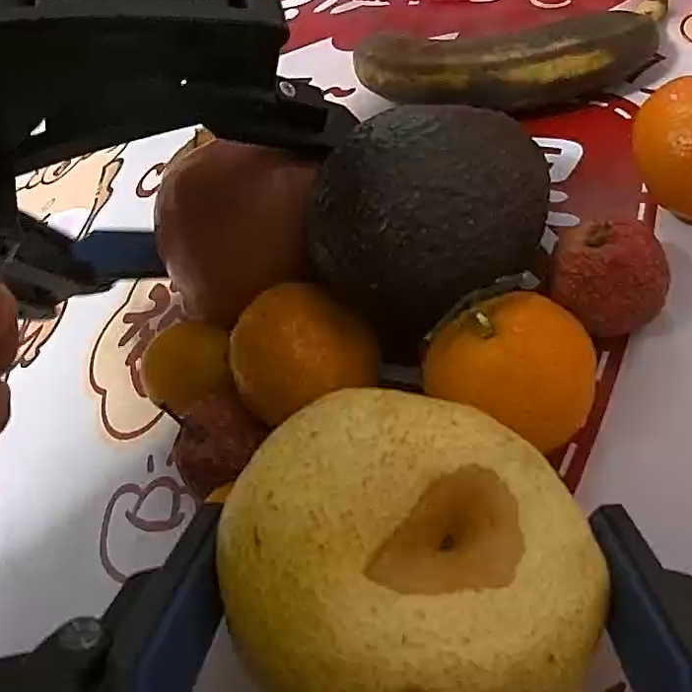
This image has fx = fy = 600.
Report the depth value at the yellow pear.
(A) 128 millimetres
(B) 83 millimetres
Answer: B
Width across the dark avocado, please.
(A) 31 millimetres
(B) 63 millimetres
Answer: B
